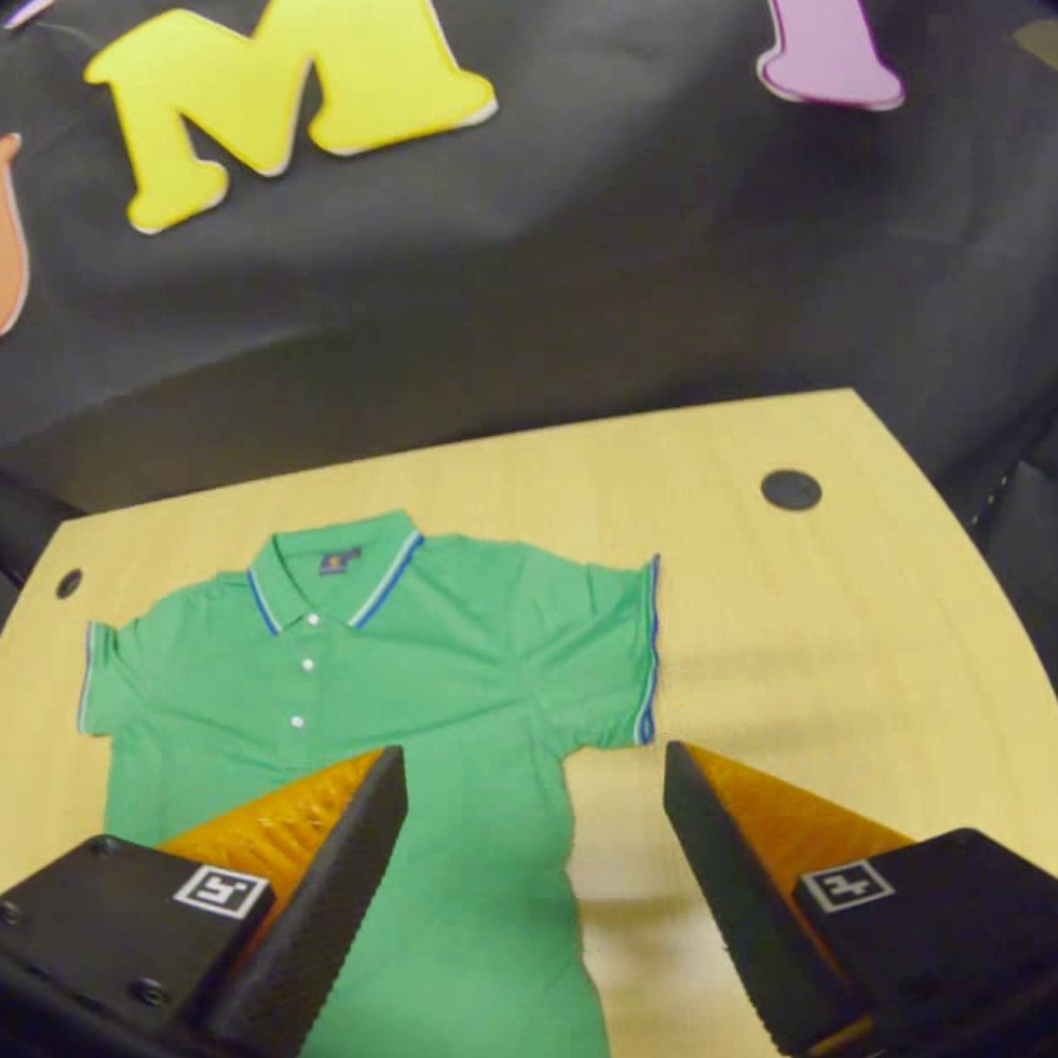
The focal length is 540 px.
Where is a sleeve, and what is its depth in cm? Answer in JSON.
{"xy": [588, 607], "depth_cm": 39.0}
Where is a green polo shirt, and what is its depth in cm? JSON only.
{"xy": [452, 649], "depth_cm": 37.4}
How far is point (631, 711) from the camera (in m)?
0.320
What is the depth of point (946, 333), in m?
0.429
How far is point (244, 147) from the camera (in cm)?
30.4
